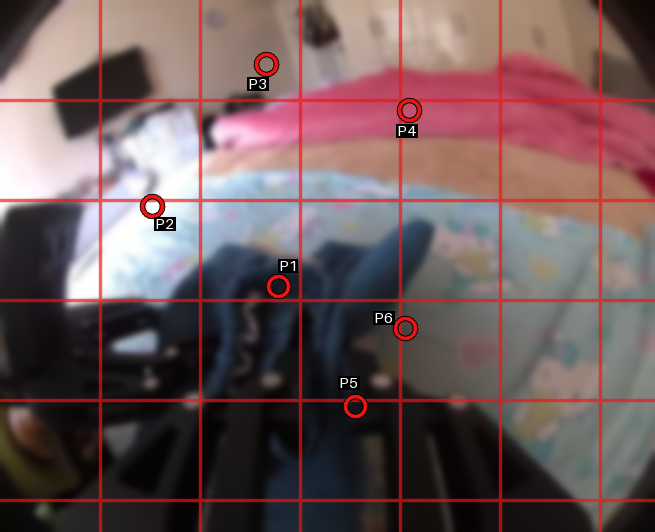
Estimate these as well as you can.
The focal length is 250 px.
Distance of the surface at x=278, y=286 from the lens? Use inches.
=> 4.9 inches
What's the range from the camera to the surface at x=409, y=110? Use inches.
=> 20.5 inches
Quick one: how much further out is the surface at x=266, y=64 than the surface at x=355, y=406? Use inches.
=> 83.7 inches
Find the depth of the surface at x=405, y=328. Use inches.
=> 7.7 inches
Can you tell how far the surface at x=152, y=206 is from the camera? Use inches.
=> 25.8 inches
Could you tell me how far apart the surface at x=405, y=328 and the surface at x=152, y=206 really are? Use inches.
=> 32.1 inches
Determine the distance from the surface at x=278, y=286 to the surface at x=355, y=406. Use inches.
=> 2.9 inches
